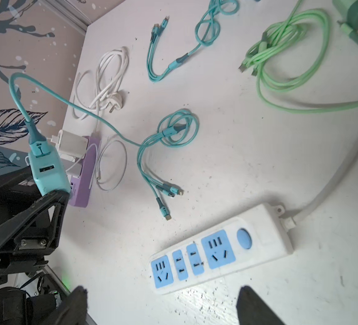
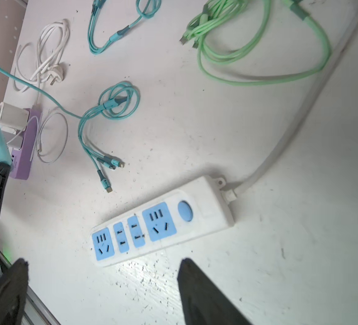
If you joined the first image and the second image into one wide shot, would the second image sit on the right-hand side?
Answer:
yes
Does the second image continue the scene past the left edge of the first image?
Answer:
no
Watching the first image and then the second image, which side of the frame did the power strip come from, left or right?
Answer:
right
